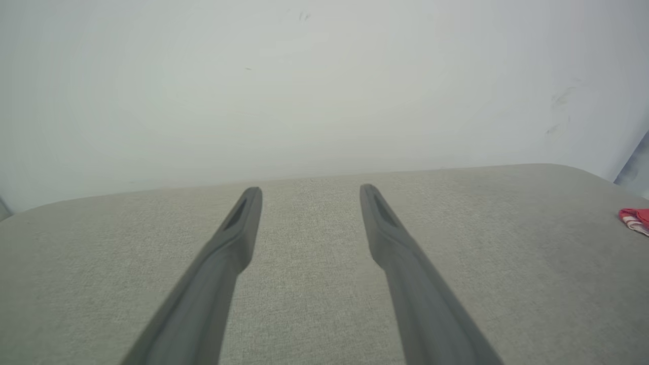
> Which of the point at (136, 22) and the point at (529, 58) is at the greater distance from the camera?
The point at (529, 58).
> Which is nearer in depth, the point at (347, 79) or the point at (135, 233)?
The point at (135, 233).
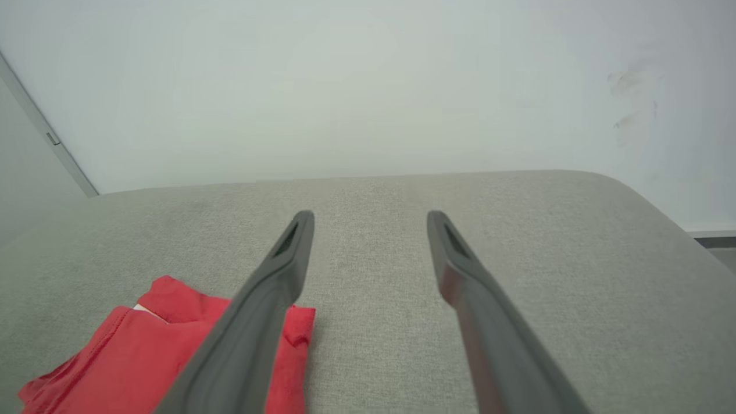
> Which of the point at (342, 154) and the point at (102, 294) is at the greater distance from the camera?
The point at (342, 154).
> Which is nearer in depth, the point at (283, 207) or the point at (439, 168)?
The point at (283, 207).
